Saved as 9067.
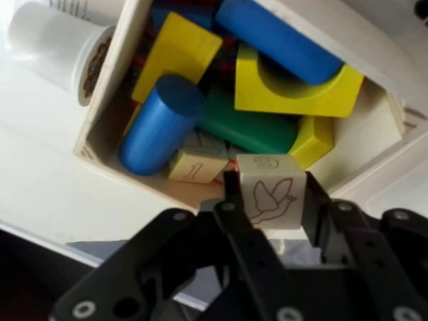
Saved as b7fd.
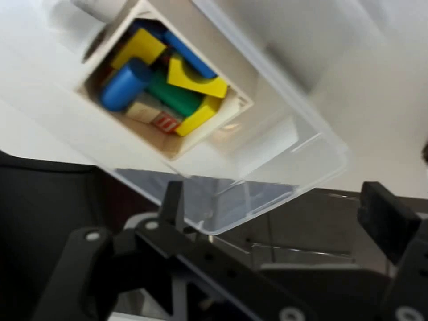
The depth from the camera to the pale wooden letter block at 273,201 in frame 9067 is 0.15 m.
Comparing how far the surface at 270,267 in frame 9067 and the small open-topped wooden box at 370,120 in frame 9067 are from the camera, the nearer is the surface at 270,267 in frame 9067.
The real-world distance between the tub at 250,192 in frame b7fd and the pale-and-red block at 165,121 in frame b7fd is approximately 0.13 m.
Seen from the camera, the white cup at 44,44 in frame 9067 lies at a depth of 0.17 m.
